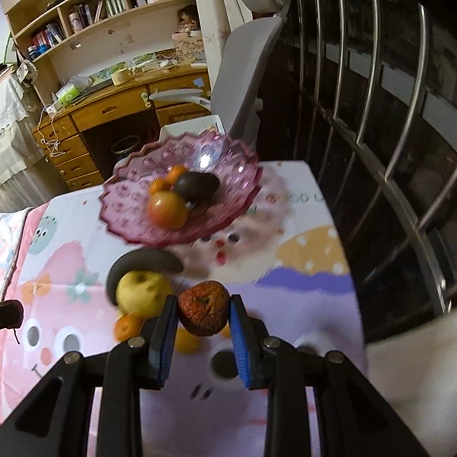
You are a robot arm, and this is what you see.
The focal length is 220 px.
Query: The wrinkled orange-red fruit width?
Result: It's about 2.7 cm across.
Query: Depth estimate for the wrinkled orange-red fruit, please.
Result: The camera is 10.7 cm from the wrinkled orange-red fruit.
